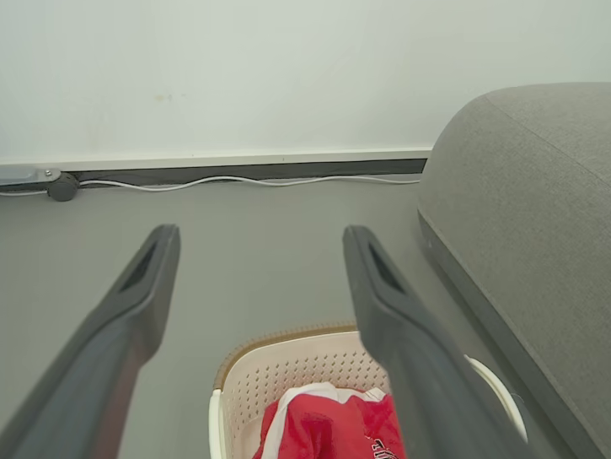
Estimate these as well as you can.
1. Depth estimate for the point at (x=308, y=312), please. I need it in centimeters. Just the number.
67.5
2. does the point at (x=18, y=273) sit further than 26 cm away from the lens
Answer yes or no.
Yes.
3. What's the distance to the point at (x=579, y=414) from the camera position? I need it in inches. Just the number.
19.3
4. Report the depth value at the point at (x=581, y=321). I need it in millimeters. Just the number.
477
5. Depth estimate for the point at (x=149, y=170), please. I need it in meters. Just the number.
0.834
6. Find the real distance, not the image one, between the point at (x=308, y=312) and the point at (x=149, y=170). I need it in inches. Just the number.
17.8
